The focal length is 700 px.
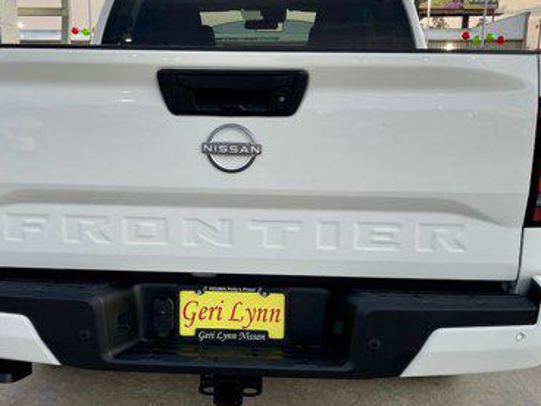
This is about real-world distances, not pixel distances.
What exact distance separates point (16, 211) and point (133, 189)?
42 cm

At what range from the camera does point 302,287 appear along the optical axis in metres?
2.40

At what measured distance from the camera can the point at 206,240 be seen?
2363 mm

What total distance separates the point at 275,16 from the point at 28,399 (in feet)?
8.01

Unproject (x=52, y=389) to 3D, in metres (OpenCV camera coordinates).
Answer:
(-1.07, 0.91, 3.36)

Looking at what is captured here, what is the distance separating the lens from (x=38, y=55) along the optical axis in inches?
88.3

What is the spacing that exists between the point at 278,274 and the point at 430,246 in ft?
1.69

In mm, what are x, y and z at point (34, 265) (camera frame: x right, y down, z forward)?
(-827, 219, 2415)

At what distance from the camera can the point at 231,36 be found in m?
4.25

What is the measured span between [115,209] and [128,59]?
1.64 ft

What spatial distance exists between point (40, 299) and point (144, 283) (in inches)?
13.8

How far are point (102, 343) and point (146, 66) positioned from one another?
92cm

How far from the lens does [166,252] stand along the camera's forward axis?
237 cm

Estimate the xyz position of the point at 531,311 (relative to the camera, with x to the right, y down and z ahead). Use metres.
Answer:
(0.86, 0.36, 2.32)

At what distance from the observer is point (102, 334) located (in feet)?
7.47

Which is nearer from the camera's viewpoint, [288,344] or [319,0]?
[288,344]

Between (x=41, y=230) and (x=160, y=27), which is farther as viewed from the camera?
(x=160, y=27)

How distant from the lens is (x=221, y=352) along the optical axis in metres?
2.37

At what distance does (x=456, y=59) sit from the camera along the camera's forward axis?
2.23 meters

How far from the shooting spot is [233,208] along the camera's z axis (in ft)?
7.66

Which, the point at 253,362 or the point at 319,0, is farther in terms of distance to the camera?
the point at 319,0
